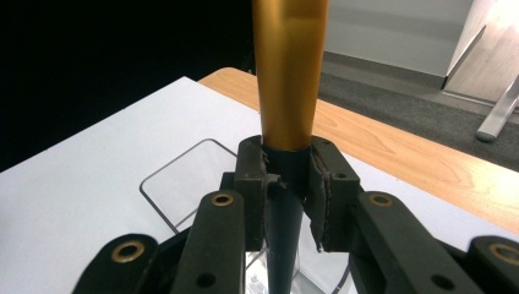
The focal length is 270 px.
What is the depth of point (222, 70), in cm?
54.6
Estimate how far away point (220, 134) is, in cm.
36.5
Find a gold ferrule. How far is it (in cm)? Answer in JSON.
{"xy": [289, 20], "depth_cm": 6.9}
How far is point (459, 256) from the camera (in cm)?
6.3
